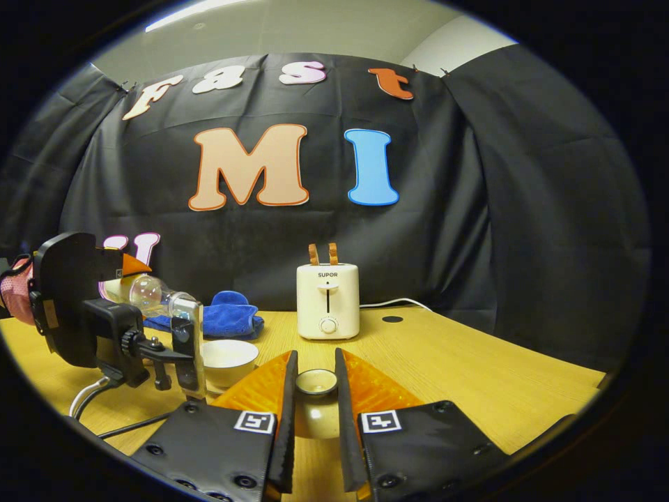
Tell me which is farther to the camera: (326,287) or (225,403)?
(326,287)

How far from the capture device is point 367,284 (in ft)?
2.40

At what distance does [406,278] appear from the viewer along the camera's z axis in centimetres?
74.0

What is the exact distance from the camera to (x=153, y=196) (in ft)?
2.01

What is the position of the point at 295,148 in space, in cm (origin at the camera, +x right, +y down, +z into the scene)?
(-12.3, -38.9, 66.5)

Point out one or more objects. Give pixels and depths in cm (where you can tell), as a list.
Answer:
- table [465,376]: 23.5 cm
- small round teacup lid [316,382]
- folded blue cloth [232,314]: 45.6 cm
- bottle [152,296]
- cream toaster [327,300]: 43.4 cm

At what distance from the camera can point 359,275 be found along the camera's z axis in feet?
2.39

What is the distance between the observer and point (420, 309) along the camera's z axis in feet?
2.27

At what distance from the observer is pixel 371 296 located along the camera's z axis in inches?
28.97

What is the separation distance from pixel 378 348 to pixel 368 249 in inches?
15.93

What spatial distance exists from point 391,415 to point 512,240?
809 millimetres

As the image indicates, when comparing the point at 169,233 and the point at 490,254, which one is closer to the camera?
the point at 169,233

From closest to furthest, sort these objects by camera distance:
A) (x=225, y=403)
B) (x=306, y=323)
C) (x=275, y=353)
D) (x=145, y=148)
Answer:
(x=225, y=403) → (x=275, y=353) → (x=306, y=323) → (x=145, y=148)

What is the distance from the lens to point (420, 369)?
28.6 centimetres

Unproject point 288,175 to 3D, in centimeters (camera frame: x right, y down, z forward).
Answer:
(-14.5, -27.6, 67.0)

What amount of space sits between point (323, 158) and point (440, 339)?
68.3 centimetres

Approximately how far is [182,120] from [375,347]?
108.4cm

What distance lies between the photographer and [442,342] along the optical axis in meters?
0.38
